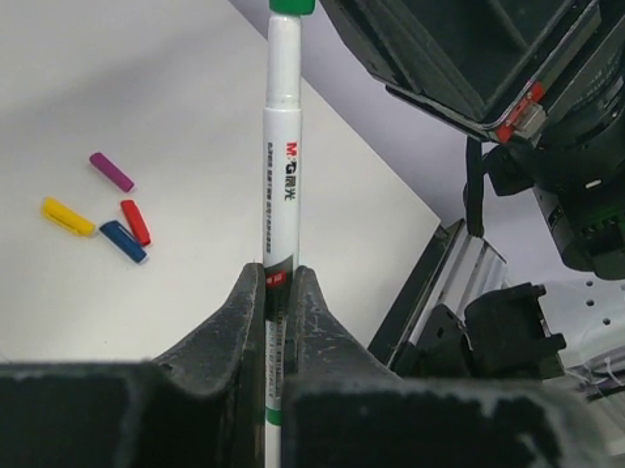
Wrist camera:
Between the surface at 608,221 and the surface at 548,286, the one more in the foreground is the surface at 608,221.
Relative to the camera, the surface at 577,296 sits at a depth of 0.42 m.
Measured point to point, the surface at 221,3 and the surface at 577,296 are 0.57 m apart.
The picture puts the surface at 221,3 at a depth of 0.70 m.
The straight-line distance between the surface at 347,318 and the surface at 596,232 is 0.30 m.
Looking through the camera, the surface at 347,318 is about 0.52 m away.
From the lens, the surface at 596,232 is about 0.26 m away.
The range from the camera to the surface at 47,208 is 0.39 m.
